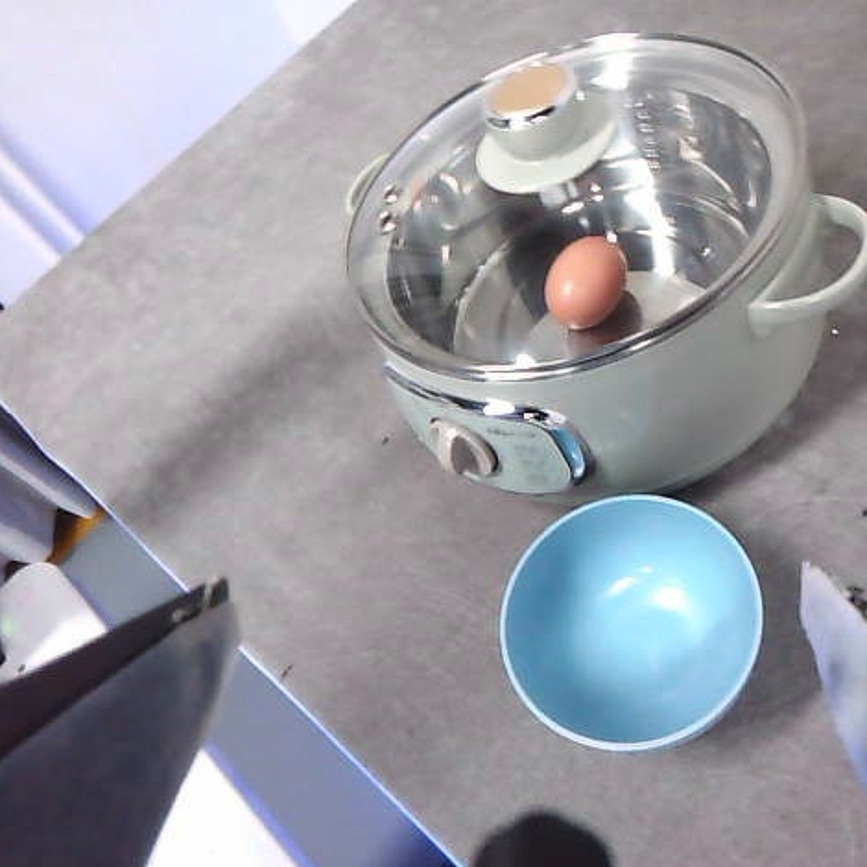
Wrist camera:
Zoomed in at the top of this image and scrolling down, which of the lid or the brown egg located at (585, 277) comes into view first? The lid
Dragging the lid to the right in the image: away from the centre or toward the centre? Away from the centre
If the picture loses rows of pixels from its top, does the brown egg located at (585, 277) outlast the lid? Yes
